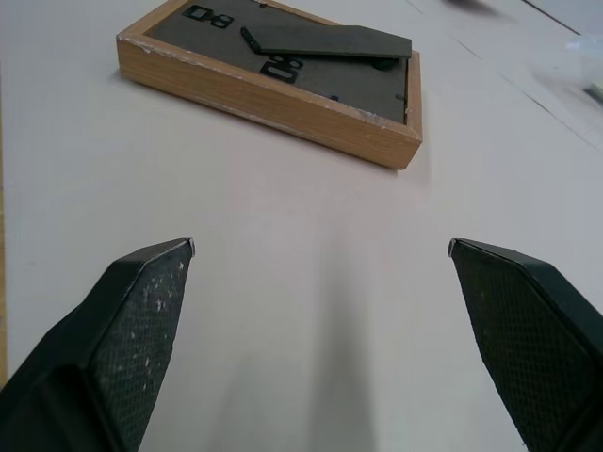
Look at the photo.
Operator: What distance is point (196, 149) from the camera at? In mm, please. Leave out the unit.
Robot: 180
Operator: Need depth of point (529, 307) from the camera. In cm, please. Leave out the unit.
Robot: 6.8
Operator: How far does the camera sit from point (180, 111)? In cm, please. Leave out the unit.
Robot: 19.4
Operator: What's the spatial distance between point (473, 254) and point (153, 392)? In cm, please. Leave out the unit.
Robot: 7.8
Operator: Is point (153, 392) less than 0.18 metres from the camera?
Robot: Yep
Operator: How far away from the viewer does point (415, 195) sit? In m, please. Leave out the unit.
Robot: 0.202
